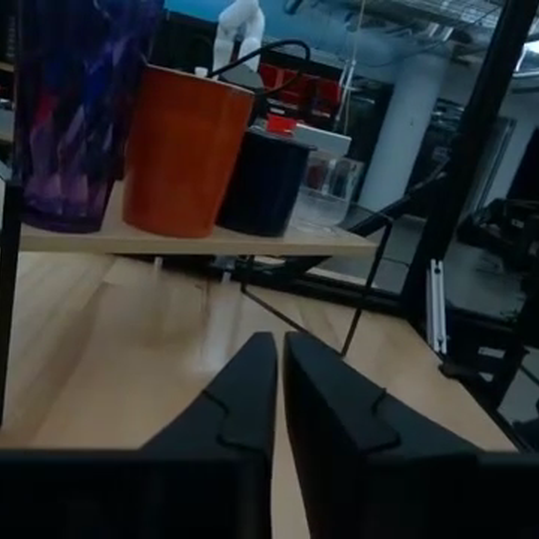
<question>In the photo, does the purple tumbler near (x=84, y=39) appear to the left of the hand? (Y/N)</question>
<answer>Y</answer>
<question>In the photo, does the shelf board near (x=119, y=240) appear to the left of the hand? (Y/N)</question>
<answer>Y</answer>
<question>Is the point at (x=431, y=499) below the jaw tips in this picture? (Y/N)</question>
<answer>Y</answer>
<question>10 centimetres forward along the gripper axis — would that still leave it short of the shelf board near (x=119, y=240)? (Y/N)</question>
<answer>Y</answer>
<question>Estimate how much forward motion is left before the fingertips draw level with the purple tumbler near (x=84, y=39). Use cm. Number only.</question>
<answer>21.2</answer>
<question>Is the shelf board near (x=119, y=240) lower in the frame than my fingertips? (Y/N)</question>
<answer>N</answer>
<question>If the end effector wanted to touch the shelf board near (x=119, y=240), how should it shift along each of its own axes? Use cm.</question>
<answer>9.7 to the left, then 4.0 down, then 23.5 forward</answer>
